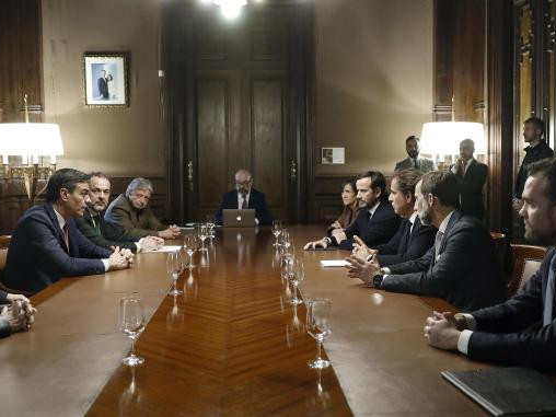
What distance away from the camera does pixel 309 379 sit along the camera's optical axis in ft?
5.84

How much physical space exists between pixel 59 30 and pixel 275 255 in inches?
201

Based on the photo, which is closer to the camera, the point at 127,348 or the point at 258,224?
the point at 127,348

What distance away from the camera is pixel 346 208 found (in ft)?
19.5

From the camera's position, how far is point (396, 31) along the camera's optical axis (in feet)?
27.5

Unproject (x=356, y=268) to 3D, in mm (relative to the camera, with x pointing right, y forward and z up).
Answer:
(336, 3052, -259)

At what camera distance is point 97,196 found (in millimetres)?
5006

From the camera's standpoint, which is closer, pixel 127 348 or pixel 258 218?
pixel 127 348

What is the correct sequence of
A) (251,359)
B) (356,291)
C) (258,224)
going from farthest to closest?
(258,224)
(356,291)
(251,359)

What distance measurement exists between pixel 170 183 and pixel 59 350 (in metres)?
6.27

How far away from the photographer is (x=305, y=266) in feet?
12.1

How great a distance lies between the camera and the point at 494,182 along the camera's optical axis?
7429 millimetres

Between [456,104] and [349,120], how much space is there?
1.24m

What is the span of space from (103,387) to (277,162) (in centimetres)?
693

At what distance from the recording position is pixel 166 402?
1.61 m

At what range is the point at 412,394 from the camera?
5.39 ft

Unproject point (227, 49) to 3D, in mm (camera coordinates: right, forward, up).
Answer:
(-608, 8414, 1893)

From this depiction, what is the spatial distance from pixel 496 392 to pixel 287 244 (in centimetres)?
216

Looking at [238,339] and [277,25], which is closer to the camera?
[238,339]

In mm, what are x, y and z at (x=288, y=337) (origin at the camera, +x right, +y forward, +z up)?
(32, 2219, -405)

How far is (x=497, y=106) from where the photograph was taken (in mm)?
7363

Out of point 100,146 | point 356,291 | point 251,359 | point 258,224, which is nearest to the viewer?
point 251,359

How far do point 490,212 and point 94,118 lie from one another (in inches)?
179
